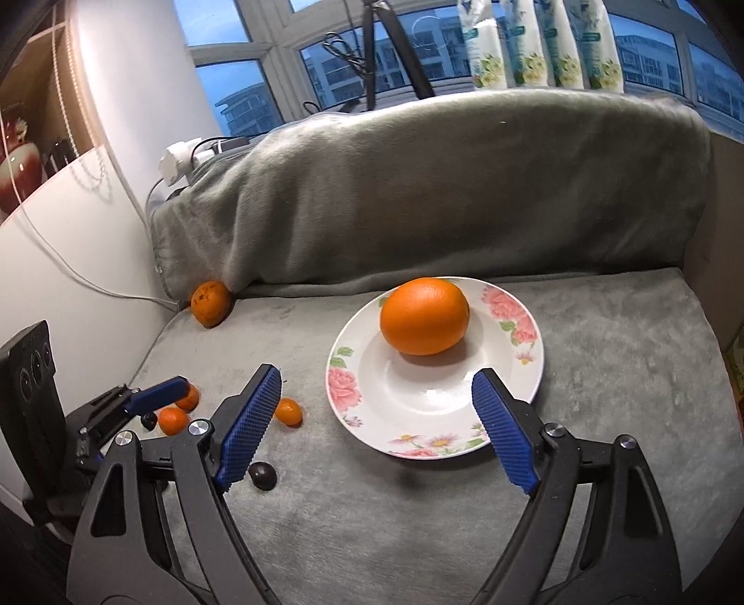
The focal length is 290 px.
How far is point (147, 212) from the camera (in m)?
0.414
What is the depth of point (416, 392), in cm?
22.8
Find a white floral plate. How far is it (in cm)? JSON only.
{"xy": [346, 386], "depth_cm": 23.1}
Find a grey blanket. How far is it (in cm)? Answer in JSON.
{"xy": [442, 185], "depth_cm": 25.1}
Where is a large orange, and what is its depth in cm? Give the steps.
Position in the image: (424, 315)
Opposite edges: (379, 317), (469, 317)
Size in the image = 469 - 379 = 90 px
Physical size ~ 7.5 cm
Depth = focal length * physical size / size in the image = 290 * 7.5 / 90 = 24.2 cm
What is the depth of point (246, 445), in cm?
7.6
